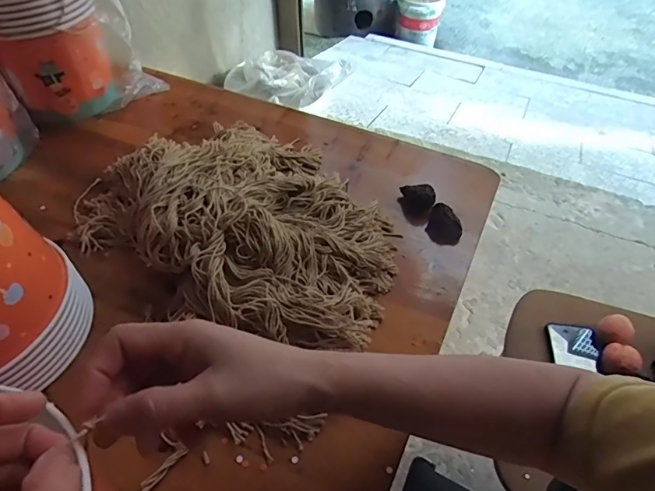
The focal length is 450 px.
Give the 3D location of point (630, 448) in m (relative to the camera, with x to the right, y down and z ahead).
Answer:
(0.172, 0.116, 0.255)

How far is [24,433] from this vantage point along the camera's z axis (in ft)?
0.76

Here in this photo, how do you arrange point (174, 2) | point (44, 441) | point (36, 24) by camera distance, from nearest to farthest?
point (44, 441)
point (36, 24)
point (174, 2)

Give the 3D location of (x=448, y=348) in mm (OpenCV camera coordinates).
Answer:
(319, 269, 1179)

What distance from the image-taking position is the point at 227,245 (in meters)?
0.44

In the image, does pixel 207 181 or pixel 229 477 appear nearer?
pixel 229 477

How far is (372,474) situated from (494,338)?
36.65 inches

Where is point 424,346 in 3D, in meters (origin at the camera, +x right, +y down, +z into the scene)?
(0.091, 0.095, 0.425)

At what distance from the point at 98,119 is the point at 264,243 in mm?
383

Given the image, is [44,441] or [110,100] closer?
[44,441]

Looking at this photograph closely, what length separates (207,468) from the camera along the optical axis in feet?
1.17

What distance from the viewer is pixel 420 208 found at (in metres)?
0.51

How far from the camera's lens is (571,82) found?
2402 millimetres

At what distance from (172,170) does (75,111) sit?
0.25 m

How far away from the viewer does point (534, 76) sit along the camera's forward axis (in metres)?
2.46

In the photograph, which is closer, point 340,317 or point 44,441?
point 44,441

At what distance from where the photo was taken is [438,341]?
0.43 meters

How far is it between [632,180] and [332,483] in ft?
5.69

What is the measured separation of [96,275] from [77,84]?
11.65 inches

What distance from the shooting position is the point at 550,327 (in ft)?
2.43

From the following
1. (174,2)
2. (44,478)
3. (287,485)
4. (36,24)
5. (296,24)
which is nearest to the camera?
(44,478)

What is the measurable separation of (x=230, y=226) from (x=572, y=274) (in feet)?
3.85

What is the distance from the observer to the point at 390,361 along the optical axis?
30.8 cm
